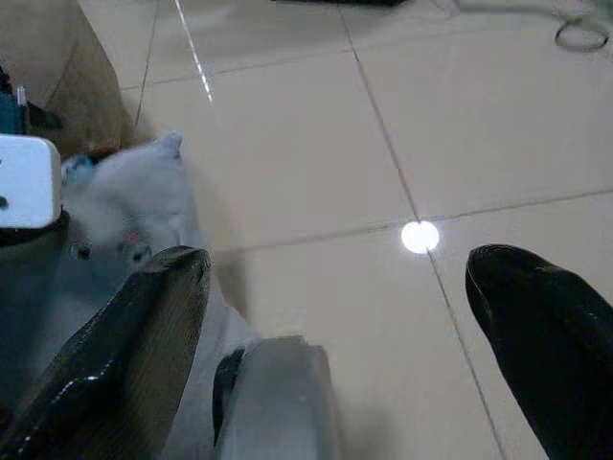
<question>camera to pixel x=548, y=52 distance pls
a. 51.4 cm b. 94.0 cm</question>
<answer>b. 94.0 cm</answer>
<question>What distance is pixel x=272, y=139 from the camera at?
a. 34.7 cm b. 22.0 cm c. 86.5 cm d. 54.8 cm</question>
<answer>c. 86.5 cm</answer>
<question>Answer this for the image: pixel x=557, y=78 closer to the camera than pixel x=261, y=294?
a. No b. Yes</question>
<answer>a. No</answer>
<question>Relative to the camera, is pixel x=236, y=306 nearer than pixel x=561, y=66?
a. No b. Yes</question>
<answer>b. Yes</answer>
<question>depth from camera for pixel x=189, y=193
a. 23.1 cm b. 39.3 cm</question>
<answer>b. 39.3 cm</answer>
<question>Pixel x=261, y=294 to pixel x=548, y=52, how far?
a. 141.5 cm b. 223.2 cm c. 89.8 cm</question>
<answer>c. 89.8 cm</answer>
